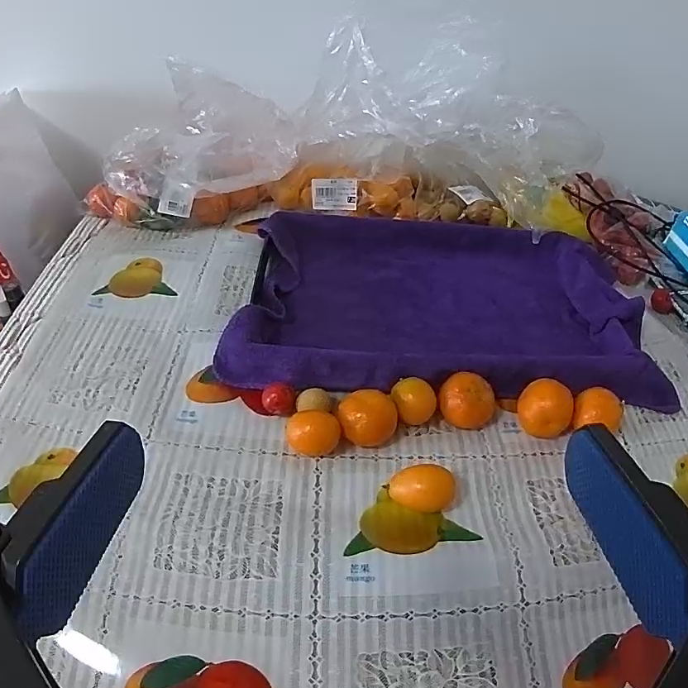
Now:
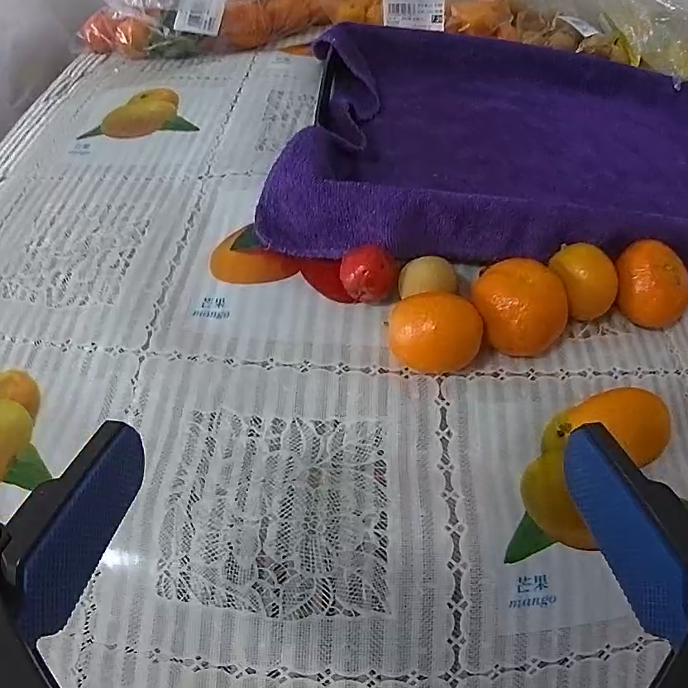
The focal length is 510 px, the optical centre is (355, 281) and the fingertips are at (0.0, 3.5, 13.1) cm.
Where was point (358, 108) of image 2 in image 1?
[283, 285]
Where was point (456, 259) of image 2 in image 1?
[332, 389]
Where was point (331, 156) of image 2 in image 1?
[260, 323]
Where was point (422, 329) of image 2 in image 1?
[304, 430]
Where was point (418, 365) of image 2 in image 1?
[303, 451]
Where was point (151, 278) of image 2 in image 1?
[150, 397]
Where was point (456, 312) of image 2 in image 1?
[323, 421]
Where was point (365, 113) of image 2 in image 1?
[288, 287]
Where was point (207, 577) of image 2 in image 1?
[182, 557]
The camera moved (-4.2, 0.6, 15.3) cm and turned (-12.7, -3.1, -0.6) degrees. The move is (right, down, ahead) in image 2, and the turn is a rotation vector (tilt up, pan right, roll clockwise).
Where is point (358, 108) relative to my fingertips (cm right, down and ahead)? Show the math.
Match in image 1: (283, 285)
Lens distortion: too large to triangulate
Depth by eye ≈ 31.3 cm
Right of the camera ≈ 0.2 cm
Down from the camera ≈ -11.1 cm
From the fingertips = (right, down, depth) - fingertips = (0.2, -11.1, 31.3) - (0.0, 3.5, 13.1) = (0.2, -14.6, 18.2) cm
Between the fingers? no
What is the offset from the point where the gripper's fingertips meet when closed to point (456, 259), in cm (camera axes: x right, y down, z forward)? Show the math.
Match in image 1: (332, 389)
Lens distortion: small
Without the rotation = (332, 389) rotated by (12.7, 3.1, 0.6) degrees = (359, 274)
Shift in x = 359 - 456 = -97 px
Pixels from centre = 359 - 355 = 4 px
Depth = (focal length · move right - pixels from centre · move ahead) / shift = (510 · (-4.2) - 4 · 15.3) / (-97) = (-2142 - 61.2) / (-97) = -2203.2 / (-97) = 22.7 cm
Right of the camera = (x - centre x) · depth / focal length = (456 - 355) · 22.7 / 510 = 4.5 cm
Down from the camera = (y - centre y) · depth / focal length = (259 - 281) · 22.7 / 510 = -1.0 cm
From the fingertips = (right, down, depth) - fingertips = (4.5, -1.0, 22.7) - (0.0, 3.5, 13.1) = (4.5, -4.5, 9.6) cm
Between the fingers? no
